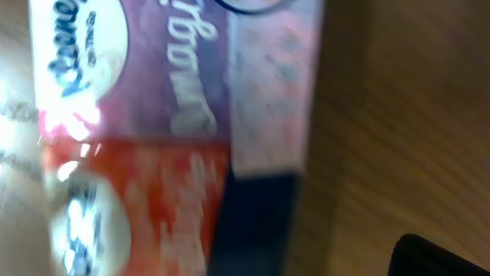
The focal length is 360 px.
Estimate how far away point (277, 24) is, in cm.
8.6
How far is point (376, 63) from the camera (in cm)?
14.2
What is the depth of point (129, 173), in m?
0.10
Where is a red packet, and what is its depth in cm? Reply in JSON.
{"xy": [135, 192], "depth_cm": 9.6}
